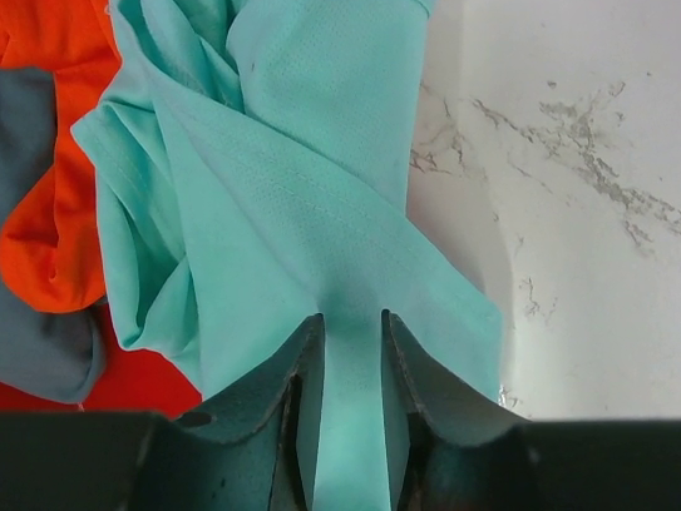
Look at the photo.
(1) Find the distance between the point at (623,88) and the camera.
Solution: Roughly 19.8cm from the viewpoint.
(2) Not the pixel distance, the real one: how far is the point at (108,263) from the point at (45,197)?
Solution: I get 8.0cm.
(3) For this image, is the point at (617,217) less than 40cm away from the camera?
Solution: yes
